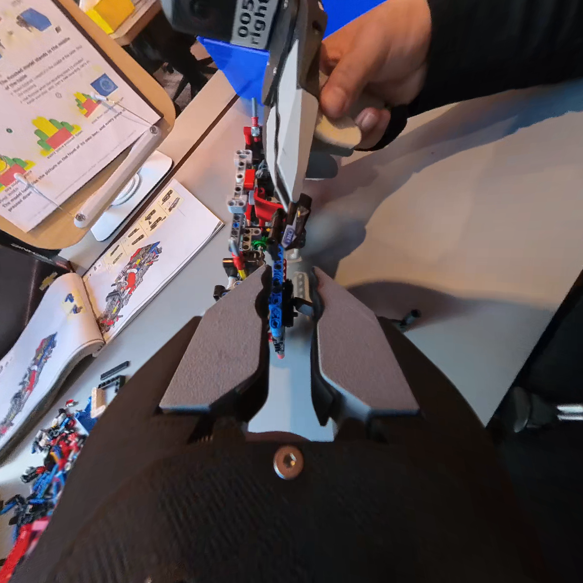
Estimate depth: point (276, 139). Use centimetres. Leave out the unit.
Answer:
18.2
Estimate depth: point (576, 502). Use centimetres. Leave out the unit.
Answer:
13.1
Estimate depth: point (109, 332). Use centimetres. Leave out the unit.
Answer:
36.2
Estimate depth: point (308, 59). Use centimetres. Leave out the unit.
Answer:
14.6
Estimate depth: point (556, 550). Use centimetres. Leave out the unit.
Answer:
12.8
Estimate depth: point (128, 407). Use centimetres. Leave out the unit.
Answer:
6.4
